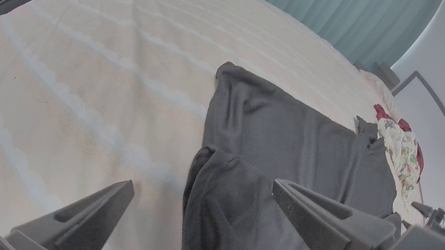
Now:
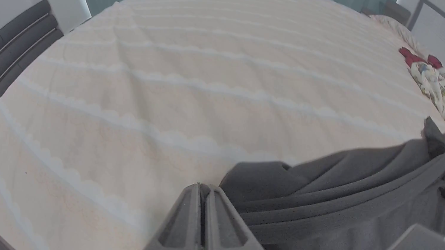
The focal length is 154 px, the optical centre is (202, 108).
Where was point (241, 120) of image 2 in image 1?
[214, 92]
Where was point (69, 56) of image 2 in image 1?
[84, 0]
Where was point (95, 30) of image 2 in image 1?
out of view
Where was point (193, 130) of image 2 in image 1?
[174, 85]
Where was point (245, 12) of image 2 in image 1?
[248, 23]
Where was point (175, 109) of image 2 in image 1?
[165, 67]
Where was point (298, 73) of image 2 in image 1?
[271, 80]
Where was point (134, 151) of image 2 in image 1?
[123, 84]
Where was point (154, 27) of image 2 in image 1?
[168, 5]
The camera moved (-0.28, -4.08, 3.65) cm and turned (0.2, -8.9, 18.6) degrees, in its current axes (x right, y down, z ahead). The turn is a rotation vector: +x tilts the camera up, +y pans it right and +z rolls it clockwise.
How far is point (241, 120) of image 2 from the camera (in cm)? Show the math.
In image 1: (214, 92)
Lens distortion: small
With the camera's turn undone = (214, 92) rotated by (-0.2, 8.9, -18.6) degrees = (232, 85)
Disparity in y = 85 - 120 = -35 px
Pixels from centre = 85 - 108 = -23 px
Depth = (focal length * move down - pixels from centre * move ahead) / disparity = (154 * (-4.08) - (-23) * 3.65) / (-35) = (-628.32 - (-83.95)) / (-35) = -544.37 / (-35) = 15.6 cm
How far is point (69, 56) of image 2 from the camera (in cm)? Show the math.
In image 1: (84, 0)
Lens distortion: too large to triangulate
Estimated depth ~ 25.9 cm
